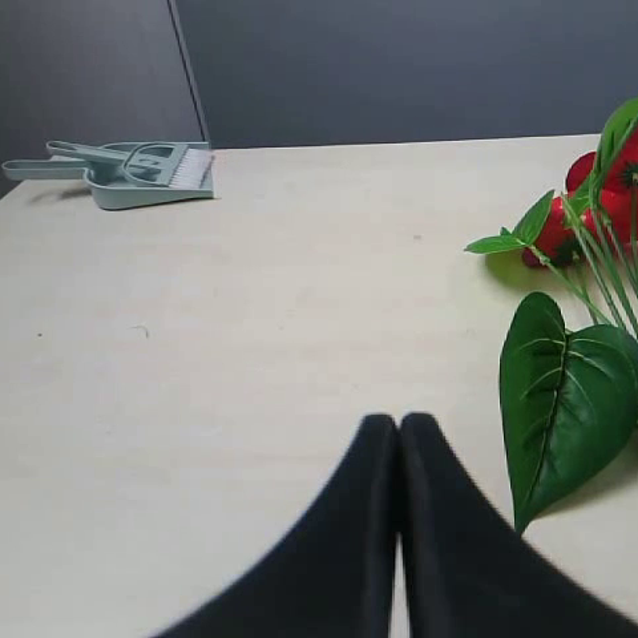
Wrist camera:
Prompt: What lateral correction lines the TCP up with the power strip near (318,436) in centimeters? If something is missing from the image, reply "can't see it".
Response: can't see it

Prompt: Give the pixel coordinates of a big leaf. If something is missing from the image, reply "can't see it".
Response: (565,391)

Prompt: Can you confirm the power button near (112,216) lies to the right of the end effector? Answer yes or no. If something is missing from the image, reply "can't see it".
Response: can't see it

